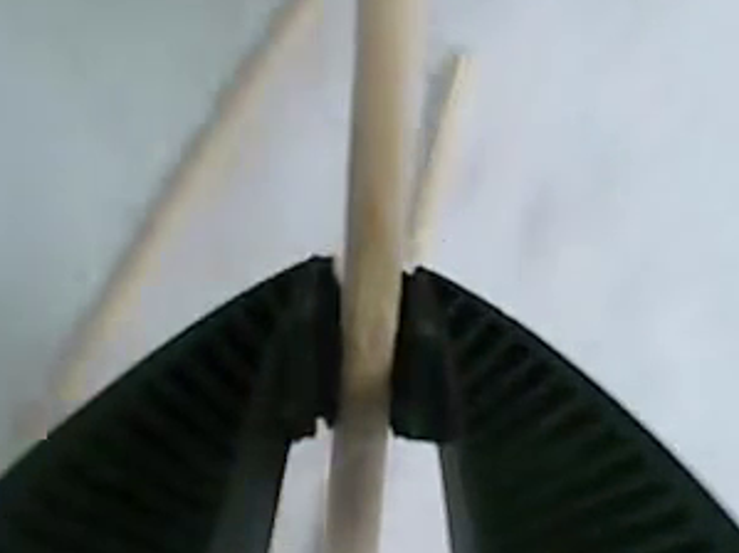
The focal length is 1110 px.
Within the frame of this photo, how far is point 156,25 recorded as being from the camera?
221mm

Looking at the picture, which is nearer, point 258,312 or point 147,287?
point 258,312

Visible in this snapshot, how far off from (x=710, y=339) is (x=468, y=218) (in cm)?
5.2

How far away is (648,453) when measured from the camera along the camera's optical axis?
0.10 meters

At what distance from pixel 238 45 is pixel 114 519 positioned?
0.459 feet

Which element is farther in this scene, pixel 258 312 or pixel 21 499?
pixel 258 312

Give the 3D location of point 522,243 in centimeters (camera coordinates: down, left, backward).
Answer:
(-0.6, -3.0, -21.6)

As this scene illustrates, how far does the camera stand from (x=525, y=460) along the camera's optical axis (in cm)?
10.6

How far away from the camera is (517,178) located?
0.21m

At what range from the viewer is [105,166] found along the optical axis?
224 mm

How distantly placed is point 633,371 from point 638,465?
0.12m

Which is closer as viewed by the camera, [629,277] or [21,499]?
[21,499]

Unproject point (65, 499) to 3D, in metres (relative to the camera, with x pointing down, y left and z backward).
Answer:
(0.019, 0.026, -0.099)

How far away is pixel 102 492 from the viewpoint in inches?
3.91

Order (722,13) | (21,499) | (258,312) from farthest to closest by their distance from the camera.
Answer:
(722,13)
(258,312)
(21,499)

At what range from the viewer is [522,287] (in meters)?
0.22

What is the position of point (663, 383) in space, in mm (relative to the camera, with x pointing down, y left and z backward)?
(21, -56, -214)

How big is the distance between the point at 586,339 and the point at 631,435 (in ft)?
0.36

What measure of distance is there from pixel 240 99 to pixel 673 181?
86mm

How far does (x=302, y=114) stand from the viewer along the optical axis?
0.719 ft

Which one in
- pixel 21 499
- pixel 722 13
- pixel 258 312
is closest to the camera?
pixel 21 499

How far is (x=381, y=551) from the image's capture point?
0.22m
